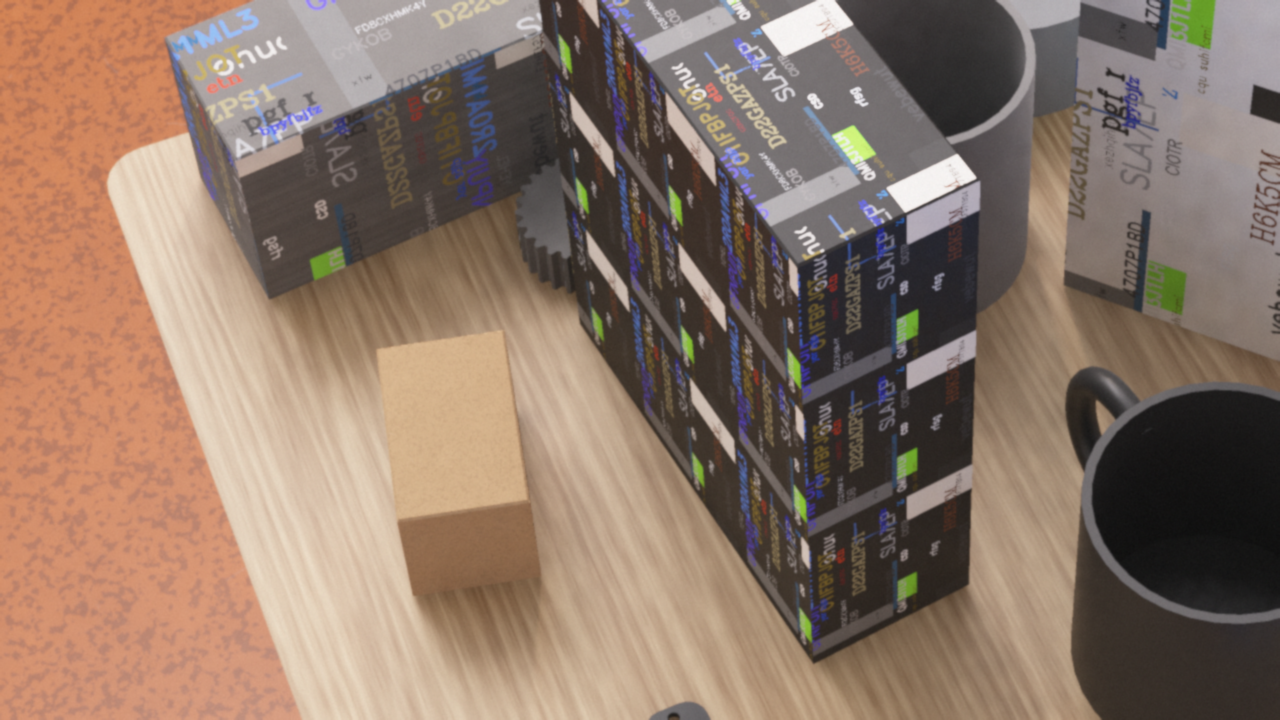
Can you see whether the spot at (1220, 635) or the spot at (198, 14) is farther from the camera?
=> spot at (198, 14)
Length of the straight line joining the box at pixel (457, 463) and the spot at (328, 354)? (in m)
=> 0.104
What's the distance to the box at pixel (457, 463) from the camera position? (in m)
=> 1.119
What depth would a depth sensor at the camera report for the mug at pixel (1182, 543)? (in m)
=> 1.133
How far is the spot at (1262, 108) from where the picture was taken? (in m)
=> 1.082
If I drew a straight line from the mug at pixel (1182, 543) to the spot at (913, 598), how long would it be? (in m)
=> 0.091
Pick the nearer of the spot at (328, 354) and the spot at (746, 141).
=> spot at (746, 141)
